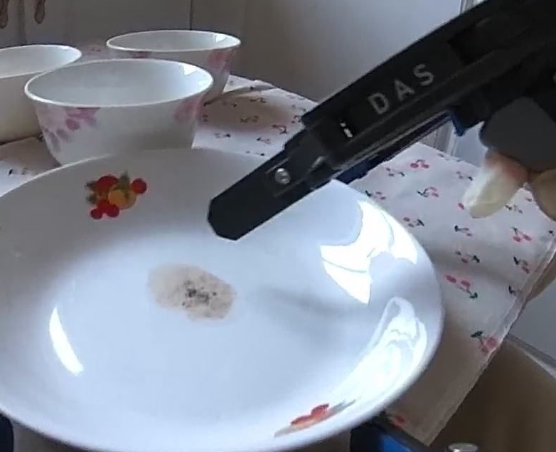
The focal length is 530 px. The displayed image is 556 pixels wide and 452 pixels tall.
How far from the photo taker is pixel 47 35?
79.2 cm

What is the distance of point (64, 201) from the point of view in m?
0.23

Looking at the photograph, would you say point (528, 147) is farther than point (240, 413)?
Yes

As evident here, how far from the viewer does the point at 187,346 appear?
180mm

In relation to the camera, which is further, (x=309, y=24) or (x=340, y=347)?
(x=309, y=24)

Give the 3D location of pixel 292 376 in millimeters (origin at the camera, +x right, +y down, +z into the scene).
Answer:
(6, 49, 170)

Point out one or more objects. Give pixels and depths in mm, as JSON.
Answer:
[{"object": "large white plate", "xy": [120, 354], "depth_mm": 171}]

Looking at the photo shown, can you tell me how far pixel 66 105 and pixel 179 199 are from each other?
0.250ft

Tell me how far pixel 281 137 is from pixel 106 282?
0.710 feet

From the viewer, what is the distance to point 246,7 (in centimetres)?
95.1

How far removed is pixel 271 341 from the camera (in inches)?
7.27

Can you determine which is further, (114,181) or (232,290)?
(114,181)

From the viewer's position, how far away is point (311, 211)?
0.749ft

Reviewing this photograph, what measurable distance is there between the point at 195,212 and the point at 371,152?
0.12m

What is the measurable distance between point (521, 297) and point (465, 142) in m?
0.58

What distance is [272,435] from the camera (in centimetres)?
14.2

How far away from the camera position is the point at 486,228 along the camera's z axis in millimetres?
305

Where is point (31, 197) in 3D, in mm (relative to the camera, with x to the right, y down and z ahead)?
(-106, -14, 213)
